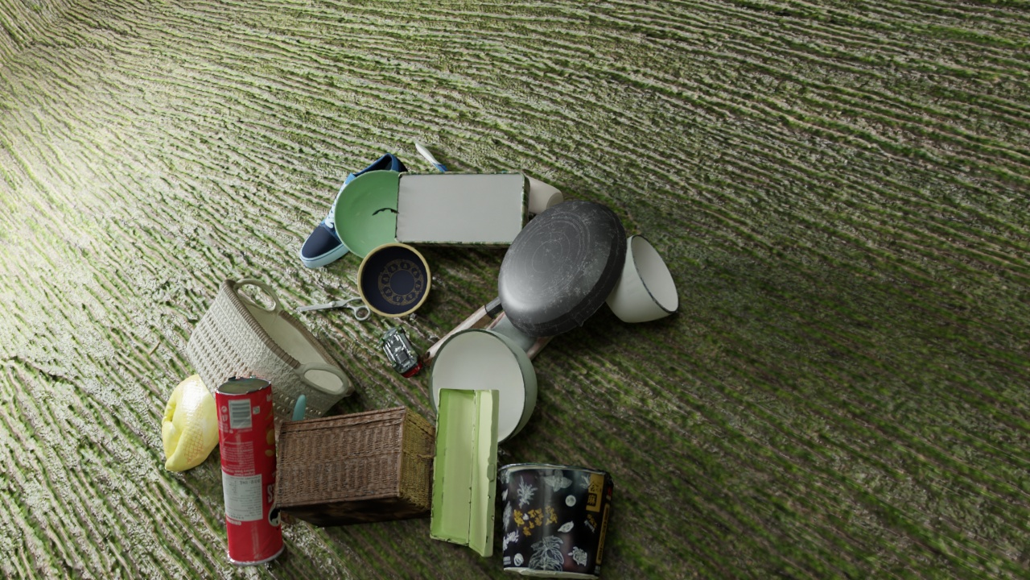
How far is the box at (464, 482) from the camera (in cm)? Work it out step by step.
Edges: (469, 390), (461, 544)
Physical size ≈ 18.5 cm
Size in the image = √((469 - 461)² + (544 - 390)²) = 154 px
Focal length ≈ 740 px
Distance = focal length · physical size / size in the image = 740 · 18.5 / 154 = 88.9 cm
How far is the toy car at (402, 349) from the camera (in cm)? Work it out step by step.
Edges: (386, 331), (416, 374)
Physical size ≈ 7.7 cm
Size in the image = √((416 - 386)² + (374 - 331)²) = 52 px
Distance = focal length · physical size / size in the image = 740 · 7.7 / 52 = 109.6 cm
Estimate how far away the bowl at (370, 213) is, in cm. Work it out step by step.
Edges: (364, 173), (364, 257)
Physical size ≈ 13.6 cm
Size in the image = 257 - 173 = 84 px
Distance = focal length · physical size / size in the image = 740 · 13.6 / 84 = 119.8 cm
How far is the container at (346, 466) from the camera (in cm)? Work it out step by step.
Edges: (276, 465), (433, 465)
Physical size ≈ 20.1 cm
Size in the image = 433 - 276 = 157 px
Distance = focal length · physical size / size in the image = 740 · 20.1 / 157 = 94.7 cm
